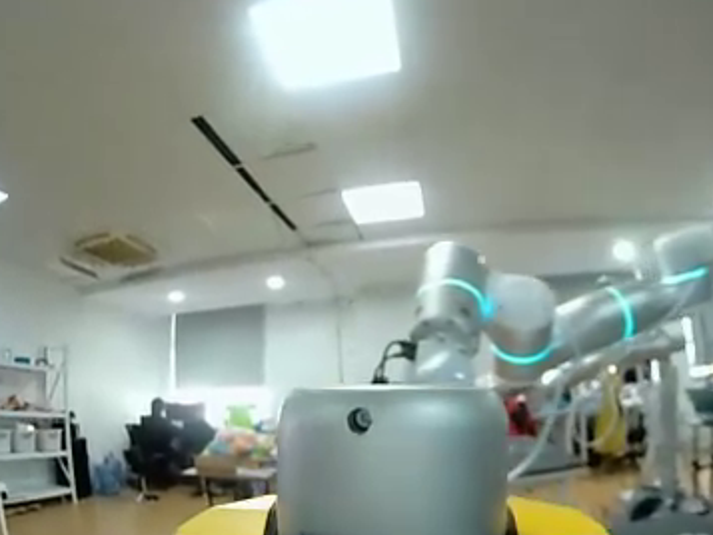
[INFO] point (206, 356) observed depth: 526 centimeters
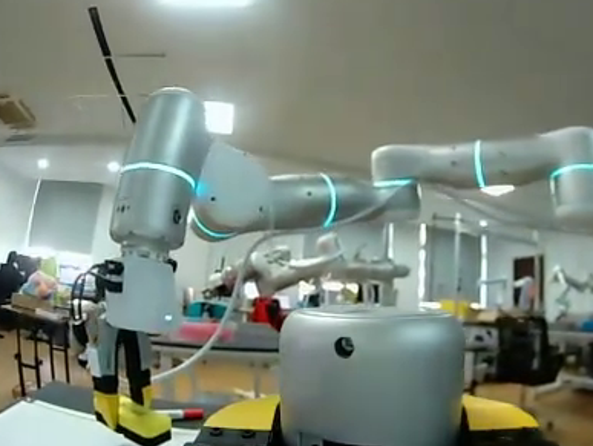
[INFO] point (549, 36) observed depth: 134 centimeters
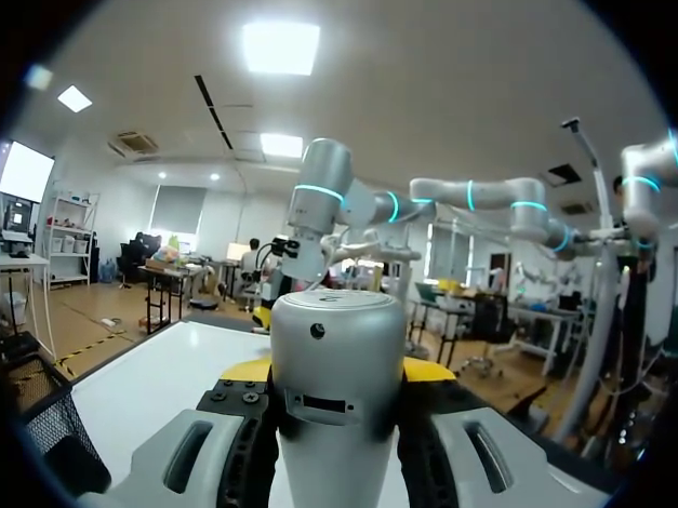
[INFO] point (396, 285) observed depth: 235 centimeters
